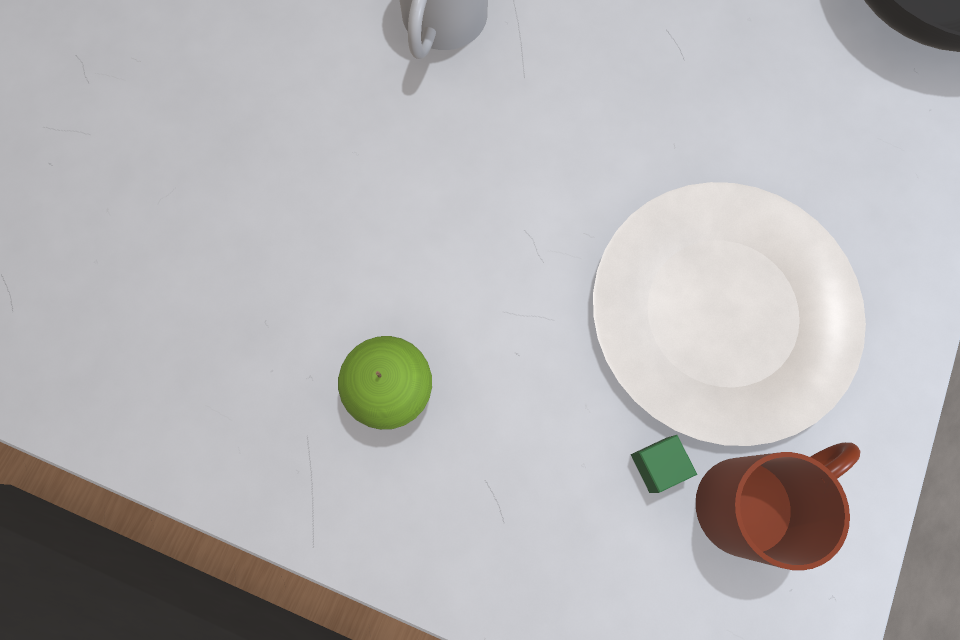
1. what is distance between the block @ column 663, row 464 and the plate @ column 729, row 314
A rough figure will do.
130mm
2. Compute the depth of point column 386, row 274 in camera coordinates. A rough figure will do.
531mm, roughly.
3. what's the real distance point column 482, row 479 to the mug @ column 778, row 506
A rough figure will do.
208mm or so.
4. Guess how far point column 694, row 201 is from the lens. A rough figure will do.
Maybe 532mm.
